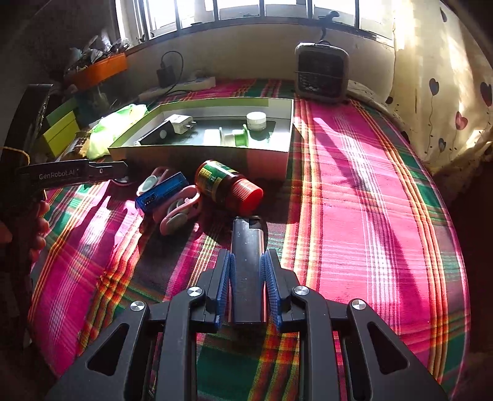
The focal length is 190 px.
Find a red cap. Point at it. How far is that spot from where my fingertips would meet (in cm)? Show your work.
Where the fingertips would meet: pixel (246, 259), depth ≈ 12.9 cm
Red cap: pixel (247, 195), depth ≈ 14.0 cm
Forward = object depth - fingertip depth = 14.0 - 12.9 = 1.1 cm
Right of the fingertips ≈ 0.0 cm
Down from the fingertips ≈ -4.5 cm
Straight-line distance = √(forward² + right² + down²) = √(1.1² + 0.0² + (-4.5)²) = 4.6 cm
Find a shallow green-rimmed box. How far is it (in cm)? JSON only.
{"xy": [264, 159], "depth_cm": 17.0}
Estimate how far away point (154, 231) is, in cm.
15.8
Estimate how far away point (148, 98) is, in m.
0.472
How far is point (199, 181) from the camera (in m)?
0.160
